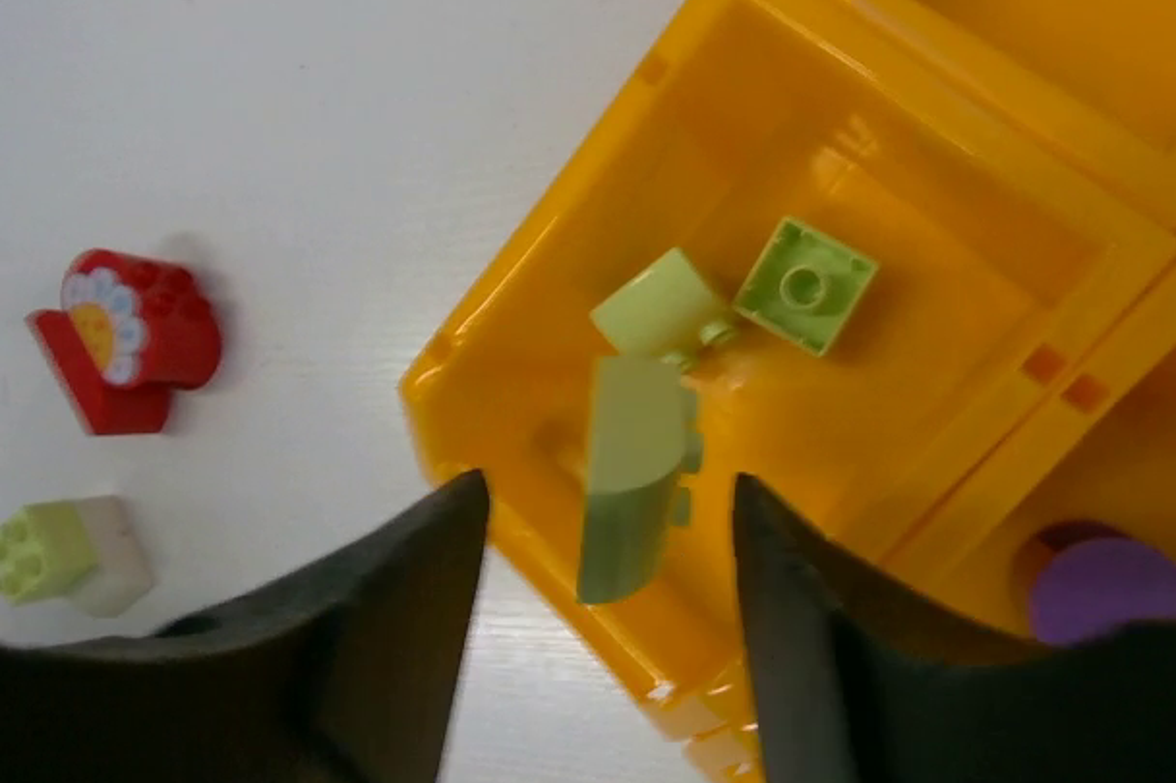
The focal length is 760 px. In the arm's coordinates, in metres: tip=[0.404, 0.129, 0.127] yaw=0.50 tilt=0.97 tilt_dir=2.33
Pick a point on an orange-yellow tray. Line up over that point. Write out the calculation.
Orange-yellow tray: at (486, 432)
Spot straight below the gripper: (607, 492)
Error right in the picture ≈ -0.073 m
Error up in the picture ≈ 0.012 m
Picture right, in the arm's axes = (cos(yaw), sin(yaw)) = (cos(0.50), sin(0.50)) = (0.878, 0.479)
Picture up, in the arm's axes = (-sin(yaw), cos(yaw)) = (-0.479, 0.878)
Move = error right × picture right + error up × picture up = -0.073 × (0.878, 0.479) + 0.012 × (-0.479, 0.878) = (-0.070, -0.024) m
Target = tip + move = (0.404, 0.129) + (-0.070, -0.024) = (0.334, 0.105) m
Length of the move = √((-0.070)² + (-0.024)²) = 0.074 m
Lined up already (within 0.02 m)? 0.074 ≥ 0.02, so no
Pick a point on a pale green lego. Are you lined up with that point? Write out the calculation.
Pale green lego: at (639, 449)
Spot straight below the gripper: (607, 492)
Error right in the picture ≈ 0.005 m
Error up in the picture ≈ 0.009 m
Picture right, in the arm's axes = (cos(yaw), sin(yaw)) = (cos(0.50), sin(0.50)) = (0.878, 0.479)
Picture up, in the arm's axes = (-sin(yaw), cos(yaw)) = (-0.479, 0.878)
Move = error right × picture right + error up × picture up = 0.005 × (0.878, 0.479) + 0.009 × (-0.479, 0.878) = (0.000, 0.010) m
Target = tip + move = (0.404, 0.129) + (0.000, 0.010) = (0.404, 0.139) m
Length of the move = √(0.000² + 0.010²) = 0.010 m
Lined up (within 0.02 m)? 0.010 < 0.02, so yes
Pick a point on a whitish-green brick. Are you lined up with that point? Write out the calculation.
Whitish-green brick: at (68, 553)
Spot straight below the gripper: (607, 492)
Error right in the picture ≈ -0.274 m
Error up in the picture ≈ -0.037 m
Picture right, in the arm's axes = (cos(yaw), sin(yaw)) = (cos(0.50), sin(0.50)) = (0.878, 0.479)
Picture up, in the arm's axes = (-sin(yaw), cos(yaw)) = (-0.479, 0.878)
Move = error right × picture right + error up × picture up = -0.274 × (0.878, 0.479) + (-0.037) × (-0.479, 0.878) = (-0.223, -0.164) m
Target = tip + move = (0.404, 0.129) + (-0.223, -0.164) = (0.181, -0.035) m
Length of the move = √((-0.223)² + (-0.164)²) = 0.277 m
Lined up (within 0.02 m)? 0.277 ≥ 0.02, so no
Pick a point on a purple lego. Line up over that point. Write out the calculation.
Purple lego: at (1093, 586)
Spot straight below the gripper: (607, 492)
Error right in the picture ≈ 0.097 m
Error up in the picture ≈ -0.027 m
Picture right, in the arm's axes = (cos(yaw), sin(yaw)) = (cos(0.50), sin(0.50)) = (0.878, 0.479)
Picture up, in the arm's axes = (-sin(yaw), cos(yaw)) = (-0.479, 0.878)
Move = error right × picture right + error up × picture up = 0.097 × (0.878, 0.479) + (-0.027) × (-0.479, 0.878) = (0.098, 0.023) m
Target = tip + move = (0.404, 0.129) + (0.098, 0.023) = (0.502, 0.152) m
Length of the move = √(0.098² + 0.023²) = 0.101 m
Lined up already (within 0.02 m)? 0.101 ≥ 0.02, so no
